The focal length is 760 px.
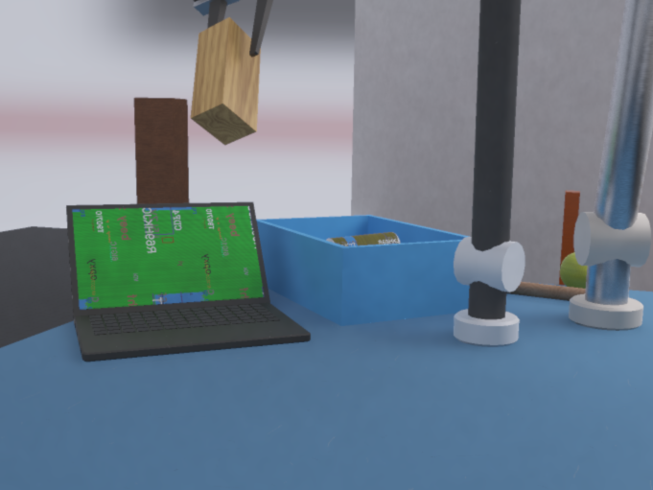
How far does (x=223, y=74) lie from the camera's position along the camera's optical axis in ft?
2.061

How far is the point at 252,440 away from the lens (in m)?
0.720

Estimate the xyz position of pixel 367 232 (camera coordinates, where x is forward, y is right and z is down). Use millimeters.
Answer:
(1570, 86, -26)

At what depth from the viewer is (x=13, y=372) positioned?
2.990ft

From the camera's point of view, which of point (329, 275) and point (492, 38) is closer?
point (492, 38)

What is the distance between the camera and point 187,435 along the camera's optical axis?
0.730m

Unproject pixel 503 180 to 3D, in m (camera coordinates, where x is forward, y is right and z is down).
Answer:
(1.026, 0.241, -0.087)

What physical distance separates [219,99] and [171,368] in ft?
1.405

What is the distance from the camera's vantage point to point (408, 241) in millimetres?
1428

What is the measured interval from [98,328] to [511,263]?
1.910 ft

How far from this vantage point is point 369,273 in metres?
1.156

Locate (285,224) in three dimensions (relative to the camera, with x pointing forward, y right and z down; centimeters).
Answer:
(148.6, -8.0, -3.9)

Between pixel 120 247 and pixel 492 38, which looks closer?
pixel 492 38

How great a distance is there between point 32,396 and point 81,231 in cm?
41.4

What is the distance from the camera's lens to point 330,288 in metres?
1.175

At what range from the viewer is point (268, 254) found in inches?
55.07

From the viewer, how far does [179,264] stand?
1.224 m

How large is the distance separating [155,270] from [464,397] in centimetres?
57.3

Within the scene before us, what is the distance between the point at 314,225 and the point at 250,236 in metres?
0.253

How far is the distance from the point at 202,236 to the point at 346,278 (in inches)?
10.65
